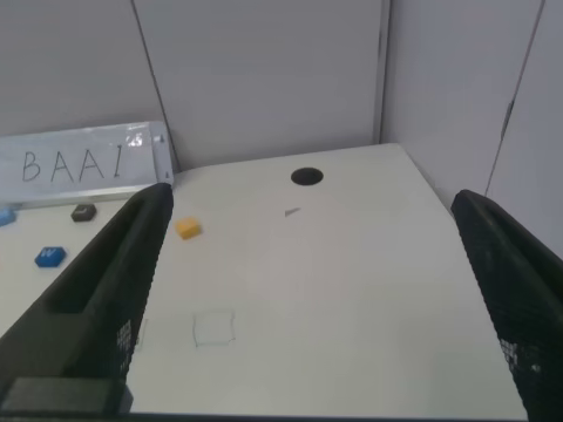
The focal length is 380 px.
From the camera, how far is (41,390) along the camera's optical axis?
0.197 feet

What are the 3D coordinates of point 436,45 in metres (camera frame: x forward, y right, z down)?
(0.570, 0.233, -0.249)

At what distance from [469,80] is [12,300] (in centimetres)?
69.3

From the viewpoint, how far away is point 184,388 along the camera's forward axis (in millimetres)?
402

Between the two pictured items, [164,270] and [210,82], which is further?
[210,82]

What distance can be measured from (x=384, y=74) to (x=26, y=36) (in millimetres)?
616

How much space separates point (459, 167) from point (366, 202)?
0.149 meters

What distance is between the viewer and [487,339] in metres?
0.418

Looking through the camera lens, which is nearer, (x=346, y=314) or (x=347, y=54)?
(x=346, y=314)

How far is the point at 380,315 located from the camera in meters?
0.454

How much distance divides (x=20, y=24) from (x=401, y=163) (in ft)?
2.198

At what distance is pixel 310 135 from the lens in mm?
764

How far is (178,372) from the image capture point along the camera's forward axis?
417 millimetres

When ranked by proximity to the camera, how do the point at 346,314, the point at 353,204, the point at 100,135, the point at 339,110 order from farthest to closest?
the point at 339,110 → the point at 100,135 → the point at 353,204 → the point at 346,314

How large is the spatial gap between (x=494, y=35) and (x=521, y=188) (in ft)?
0.603

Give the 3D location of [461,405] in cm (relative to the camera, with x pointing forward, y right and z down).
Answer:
(36.5, 17.5, 18.9)

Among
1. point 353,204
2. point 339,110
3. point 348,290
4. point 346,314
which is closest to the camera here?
point 346,314

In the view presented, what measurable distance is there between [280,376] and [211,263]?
201mm

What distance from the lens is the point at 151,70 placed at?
2.136 ft

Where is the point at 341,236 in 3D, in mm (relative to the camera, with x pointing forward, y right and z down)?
(569, 90, 38)

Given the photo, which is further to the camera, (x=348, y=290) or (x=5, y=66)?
(x=5, y=66)

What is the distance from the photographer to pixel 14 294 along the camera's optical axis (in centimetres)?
52.8

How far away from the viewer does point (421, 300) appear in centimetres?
46.6
